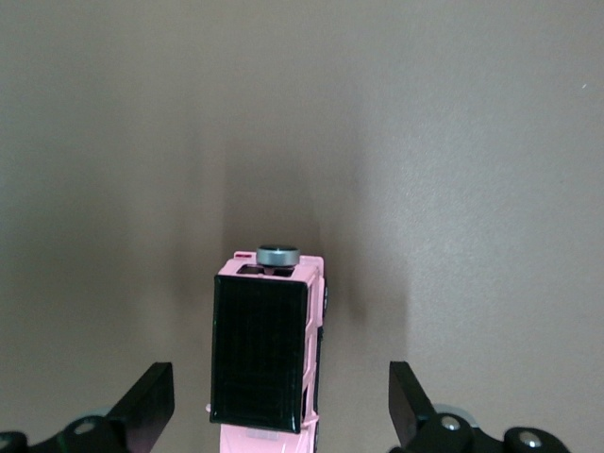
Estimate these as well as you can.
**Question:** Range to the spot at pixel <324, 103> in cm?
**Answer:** The camera is 19.6 centimetres from the spot at pixel <324, 103>.

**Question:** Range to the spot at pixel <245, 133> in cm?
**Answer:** The camera is 20.2 centimetres from the spot at pixel <245, 133>.

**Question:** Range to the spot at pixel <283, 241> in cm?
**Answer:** The camera is 20.3 centimetres from the spot at pixel <283, 241>.

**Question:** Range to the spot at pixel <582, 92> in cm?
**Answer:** The camera is 17.9 centimetres from the spot at pixel <582, 92>.

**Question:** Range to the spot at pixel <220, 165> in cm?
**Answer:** The camera is 20.5 centimetres from the spot at pixel <220, 165>.

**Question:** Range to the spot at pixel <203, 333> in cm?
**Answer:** The camera is 21.3 centimetres from the spot at pixel <203, 333>.

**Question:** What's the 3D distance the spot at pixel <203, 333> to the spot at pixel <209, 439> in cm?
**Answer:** My estimate is 6.5 centimetres.

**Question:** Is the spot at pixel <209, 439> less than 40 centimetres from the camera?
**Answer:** yep

